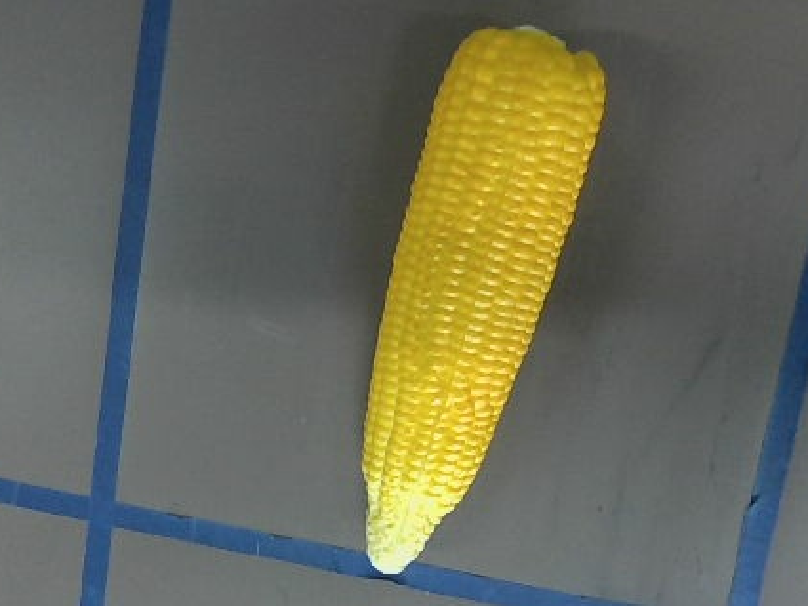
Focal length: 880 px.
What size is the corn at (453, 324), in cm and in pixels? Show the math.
True size ~ 17.8 cm
Endpoints: (379, 568), (542, 33)
Size in the image = sqrt((542 - 379)**2 + (568 - 33)**2) = 559 px
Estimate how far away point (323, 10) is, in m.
0.30
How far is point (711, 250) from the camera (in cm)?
29.5
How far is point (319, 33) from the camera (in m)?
0.30
